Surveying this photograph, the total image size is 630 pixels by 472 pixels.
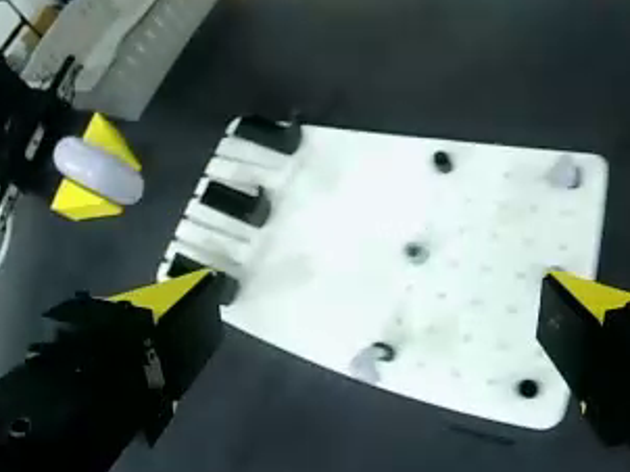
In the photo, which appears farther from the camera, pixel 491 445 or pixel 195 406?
pixel 195 406

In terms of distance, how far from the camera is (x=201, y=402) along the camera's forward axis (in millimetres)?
296

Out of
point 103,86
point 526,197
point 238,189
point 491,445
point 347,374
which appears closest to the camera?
point 491,445

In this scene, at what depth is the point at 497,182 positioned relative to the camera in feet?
0.806

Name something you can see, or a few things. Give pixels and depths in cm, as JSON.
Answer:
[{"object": "grey basket", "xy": [149, 13], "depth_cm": 43.1}, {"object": "board", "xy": [430, 214], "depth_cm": 26.0}]

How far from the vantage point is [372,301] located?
0.849 feet

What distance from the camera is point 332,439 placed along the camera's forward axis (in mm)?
245

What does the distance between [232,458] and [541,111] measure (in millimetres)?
309

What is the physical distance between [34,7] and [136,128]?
154.17 inches

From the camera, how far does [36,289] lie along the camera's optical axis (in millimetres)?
448

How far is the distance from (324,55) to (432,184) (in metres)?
0.177

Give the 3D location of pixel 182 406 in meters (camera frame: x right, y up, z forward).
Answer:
(-0.100, -0.129, 0.302)

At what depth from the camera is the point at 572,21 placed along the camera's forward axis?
0.854 feet

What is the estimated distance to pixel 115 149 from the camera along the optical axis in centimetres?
24.9

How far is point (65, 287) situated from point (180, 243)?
0.592 feet

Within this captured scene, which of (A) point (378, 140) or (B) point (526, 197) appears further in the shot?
(A) point (378, 140)

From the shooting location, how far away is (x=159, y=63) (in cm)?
47.3

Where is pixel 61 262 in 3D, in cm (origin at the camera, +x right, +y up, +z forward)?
(-28.4, -4.6, 44.0)
